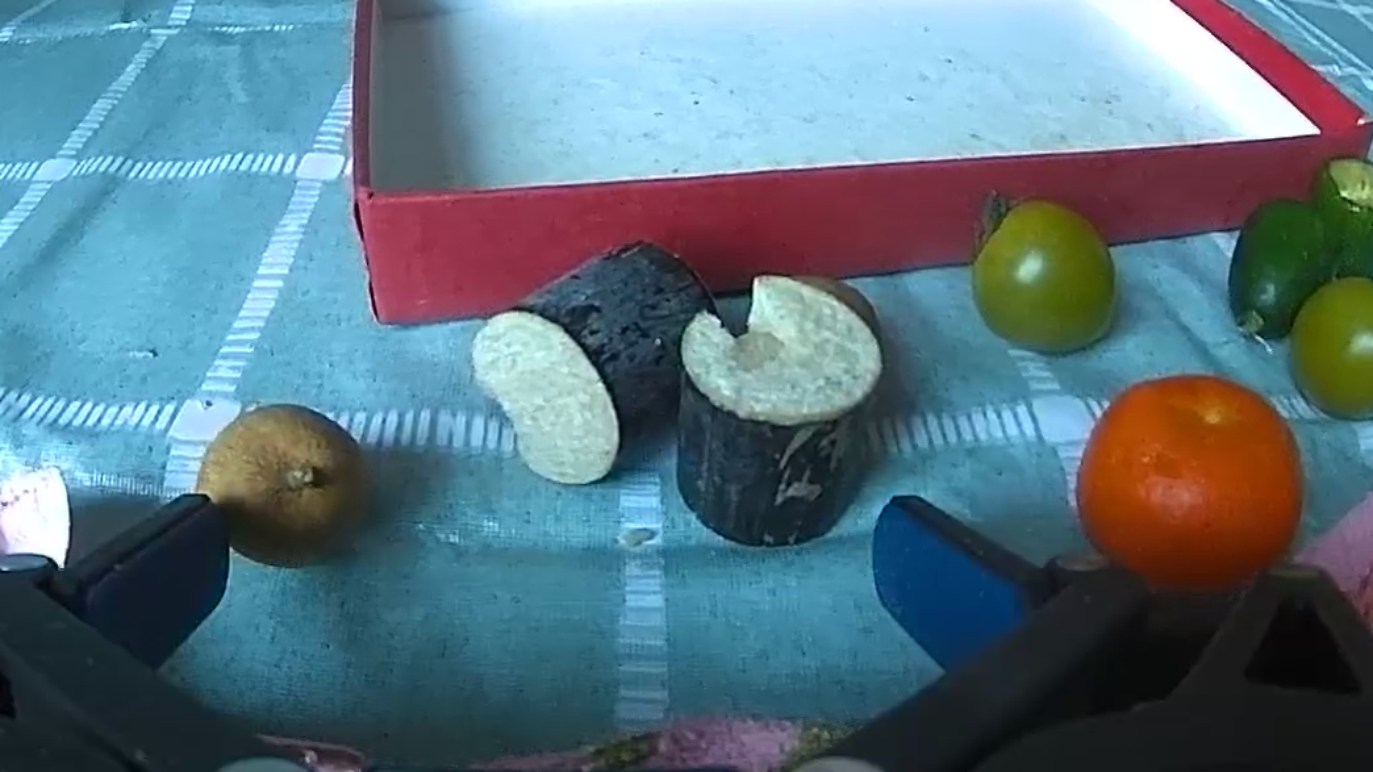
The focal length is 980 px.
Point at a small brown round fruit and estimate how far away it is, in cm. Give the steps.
Location: (284, 474)
Edges: (244, 412), (330, 555)
Size in the image = sqrt((330 - 244)**2 + (555 - 412)**2) = 167 px
Real size ~ 2.7 cm
Depth = focal length * real size / size in the image = 980 * 2.7 / 167 = 15.8 cm
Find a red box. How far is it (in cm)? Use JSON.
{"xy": [700, 82], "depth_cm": 29.7}
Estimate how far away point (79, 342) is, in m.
0.21
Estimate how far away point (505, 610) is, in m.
0.15
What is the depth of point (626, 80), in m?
0.30
